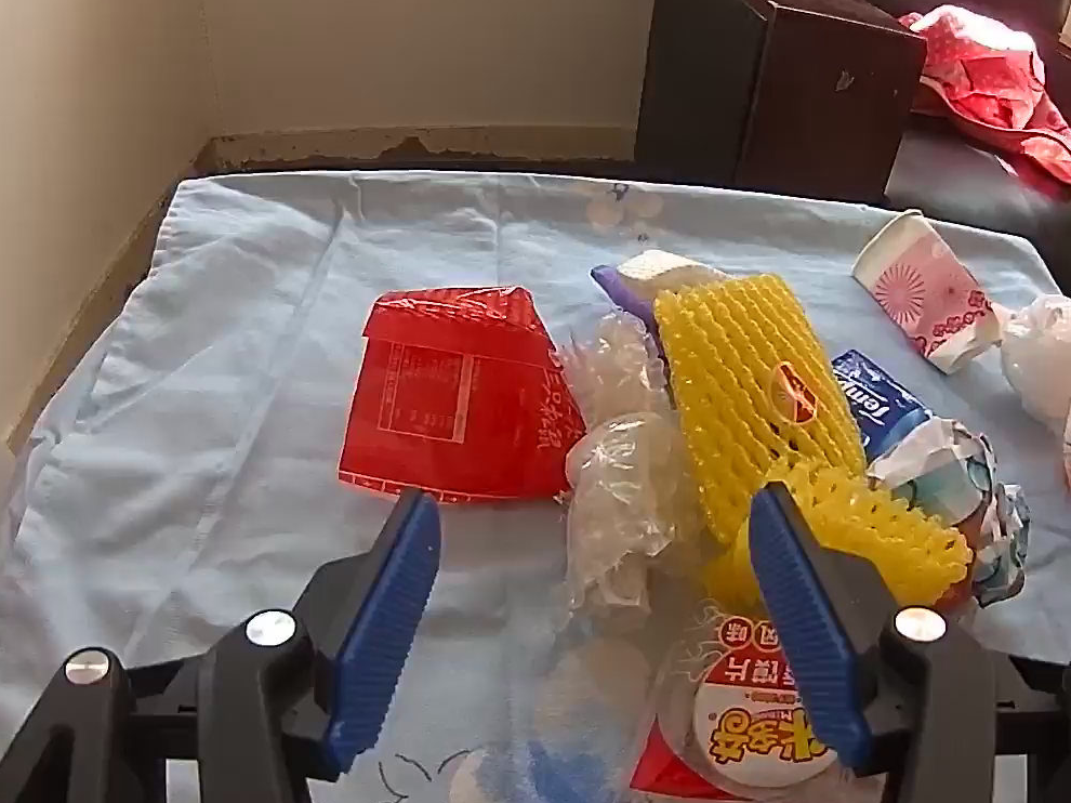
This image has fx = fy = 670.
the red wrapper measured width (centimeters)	8
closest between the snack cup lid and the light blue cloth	snack cup lid
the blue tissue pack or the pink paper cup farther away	pink paper cup
